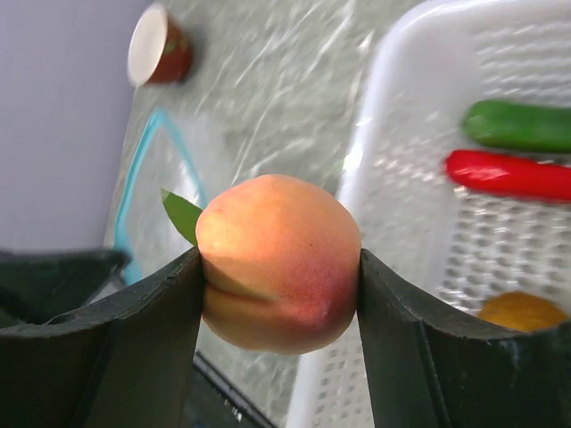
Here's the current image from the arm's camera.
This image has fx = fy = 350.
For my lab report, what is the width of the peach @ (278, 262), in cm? 5.7 centimetres
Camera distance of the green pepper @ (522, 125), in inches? 8.6 inches
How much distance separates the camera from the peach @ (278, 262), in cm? 11.6 centimetres
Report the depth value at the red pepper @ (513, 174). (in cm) 22.4 centimetres
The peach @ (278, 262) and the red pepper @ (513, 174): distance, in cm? 18.7 centimetres
